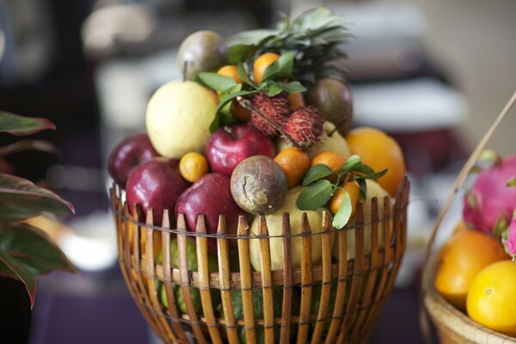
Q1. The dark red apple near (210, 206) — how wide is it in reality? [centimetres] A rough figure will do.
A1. Best guess: 8 cm.

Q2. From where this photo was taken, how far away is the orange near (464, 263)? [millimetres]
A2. Looks like 1130 mm.

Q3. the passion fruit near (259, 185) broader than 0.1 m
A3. Nope

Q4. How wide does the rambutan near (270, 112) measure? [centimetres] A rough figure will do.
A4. About 4 cm.

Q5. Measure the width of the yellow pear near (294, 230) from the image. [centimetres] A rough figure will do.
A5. Around 9 cm, I'd say.

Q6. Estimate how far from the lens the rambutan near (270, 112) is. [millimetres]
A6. Roughly 1042 mm from the viewpoint.

